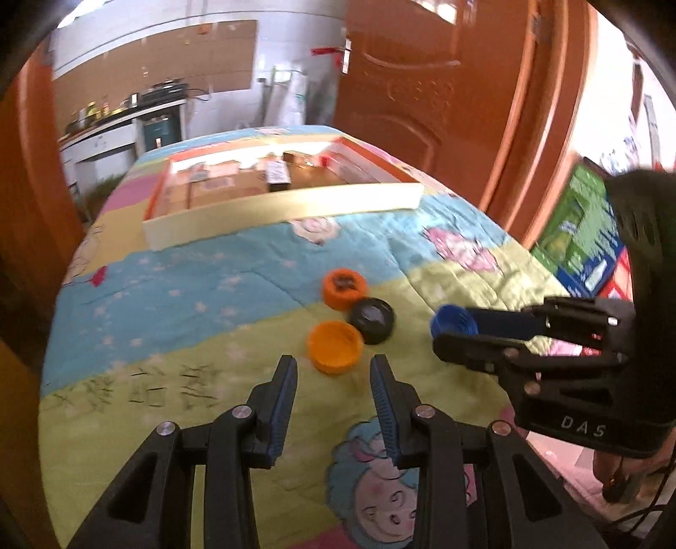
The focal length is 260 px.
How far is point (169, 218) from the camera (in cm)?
17.9
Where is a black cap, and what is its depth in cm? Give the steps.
Position in the image: (372, 320)
Edge pixels: (358, 301), (388, 337)
Span in pixels = sqrt((388 - 358)^2 + (337 - 301)^2) = 47 px
Real span ≈ 3.0 cm
Distance from the camera = focal length * real span / span in pixels = 260 * 3.0 / 47 = 16.6 cm
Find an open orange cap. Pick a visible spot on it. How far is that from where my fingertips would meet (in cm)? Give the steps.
Where the fingertips would meet: pixel (335, 362), depth ≈ 13.1 cm
Open orange cap: pixel (335, 346), depth ≈ 14.6 cm
Forward = object depth - fingertip depth = 14.6 - 13.1 = 1.5 cm
Right of the fingertips ≈ 0.0 cm
Down from the fingertips ≈ -0.5 cm
Distance = sqrt(forward^2 + right^2 + down^2) = sqrt(1.5^2 + 0.0^2 + (-0.5)^2) = 1.6 cm
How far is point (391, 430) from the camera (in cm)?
7.5
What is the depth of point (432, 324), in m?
0.150
